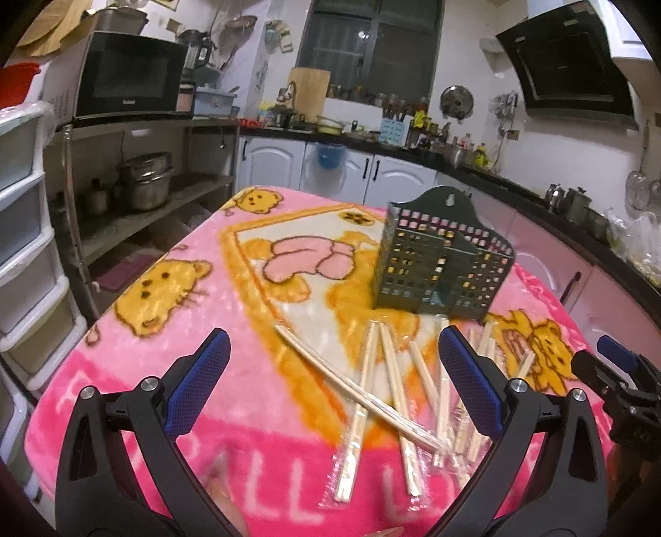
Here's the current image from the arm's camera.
The z-distance from the camera to the surface at (353, 114) is 1.8 m.
As for the surface at (227, 280) and the surface at (262, 119), the farther away is the surface at (262, 119).
Measured from the camera, the surface at (308, 95) is 1.7 m away.
